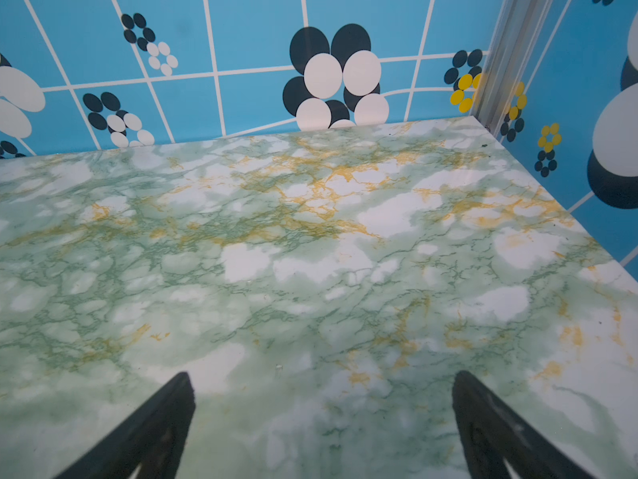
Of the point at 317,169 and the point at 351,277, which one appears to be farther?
the point at 317,169

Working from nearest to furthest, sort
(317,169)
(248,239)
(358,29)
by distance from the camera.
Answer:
(248,239)
(317,169)
(358,29)

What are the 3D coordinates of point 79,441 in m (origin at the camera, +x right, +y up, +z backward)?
(-0.140, -0.110, -0.161)

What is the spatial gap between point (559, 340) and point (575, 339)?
0.011 meters

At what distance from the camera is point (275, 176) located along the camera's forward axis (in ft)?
1.047

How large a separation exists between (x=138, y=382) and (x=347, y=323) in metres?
0.143

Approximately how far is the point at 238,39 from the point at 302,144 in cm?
15.2

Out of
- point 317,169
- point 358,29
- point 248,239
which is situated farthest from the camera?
point 358,29

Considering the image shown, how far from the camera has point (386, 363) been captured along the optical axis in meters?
0.176

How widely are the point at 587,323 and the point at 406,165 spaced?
207mm

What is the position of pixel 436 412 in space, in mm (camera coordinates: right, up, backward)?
(68, -94, -157)

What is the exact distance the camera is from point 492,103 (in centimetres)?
39.1

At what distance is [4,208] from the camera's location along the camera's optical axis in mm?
313

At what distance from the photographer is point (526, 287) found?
20.3cm

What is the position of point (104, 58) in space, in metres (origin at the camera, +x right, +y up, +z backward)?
(-0.286, 0.227, -0.354)

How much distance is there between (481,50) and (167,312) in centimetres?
48.4

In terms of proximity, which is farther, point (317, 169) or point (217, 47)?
point (217, 47)

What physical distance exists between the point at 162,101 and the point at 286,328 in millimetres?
383

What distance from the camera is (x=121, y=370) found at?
0.184 metres

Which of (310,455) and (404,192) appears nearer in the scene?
(310,455)

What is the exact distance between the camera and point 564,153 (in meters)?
0.310

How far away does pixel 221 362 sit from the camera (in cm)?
18.3

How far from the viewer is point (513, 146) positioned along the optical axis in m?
0.385
